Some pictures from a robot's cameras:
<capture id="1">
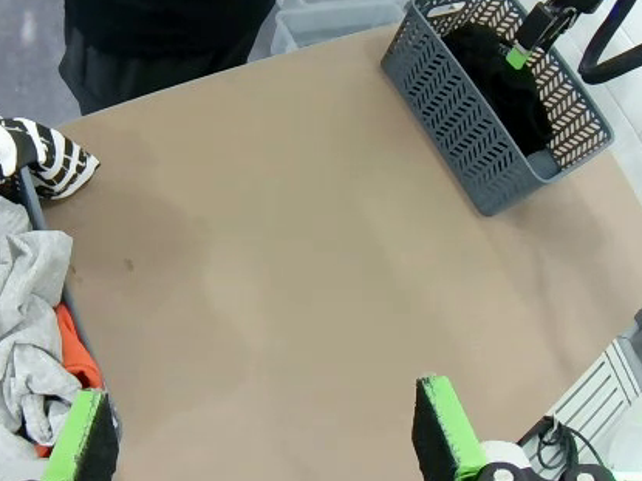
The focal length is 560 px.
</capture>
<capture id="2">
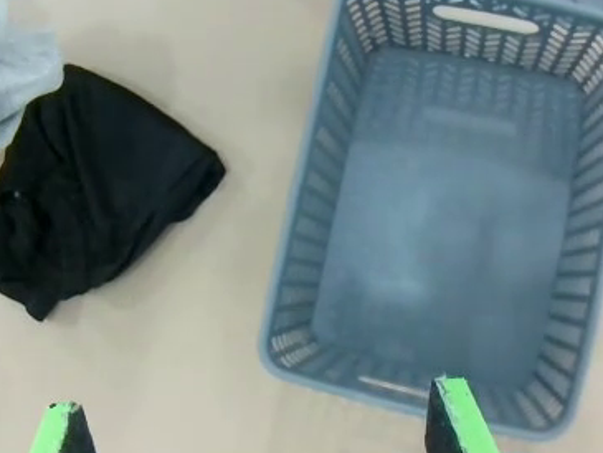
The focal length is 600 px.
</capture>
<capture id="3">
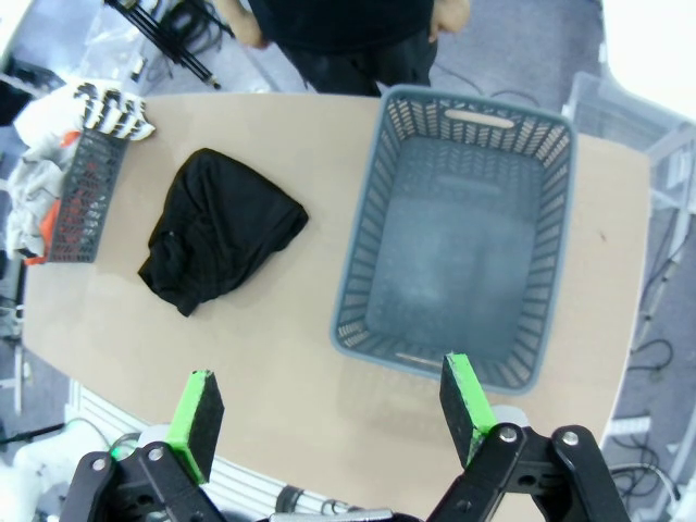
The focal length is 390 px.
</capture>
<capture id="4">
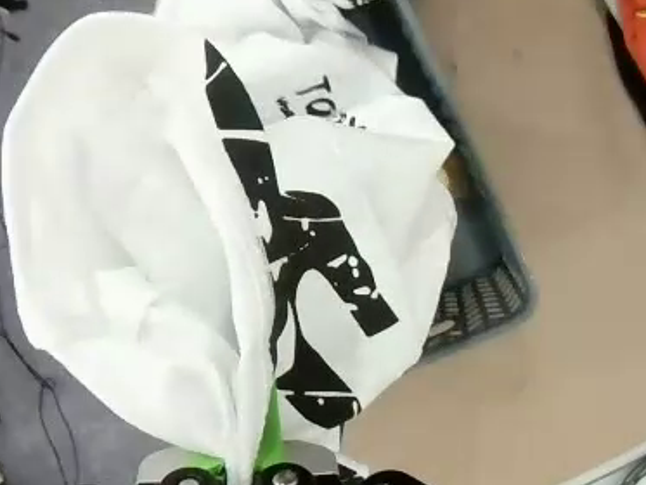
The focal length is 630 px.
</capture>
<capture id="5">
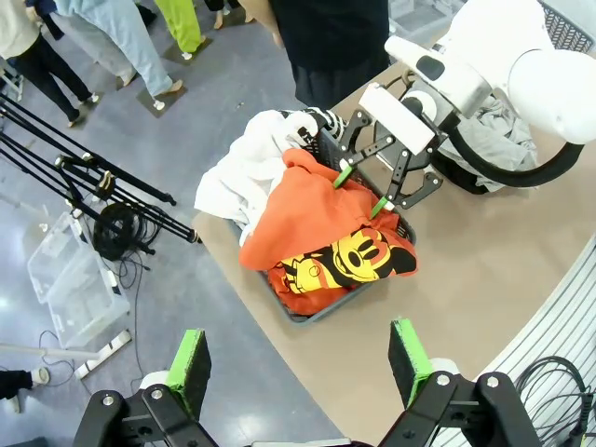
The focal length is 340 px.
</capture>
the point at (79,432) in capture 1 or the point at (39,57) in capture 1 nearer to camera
The point at (79,432) in capture 1 is closer.

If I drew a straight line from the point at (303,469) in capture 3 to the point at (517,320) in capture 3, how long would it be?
Roughly 37.5 centimeters.

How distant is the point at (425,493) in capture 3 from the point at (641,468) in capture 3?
~131.8 centimeters

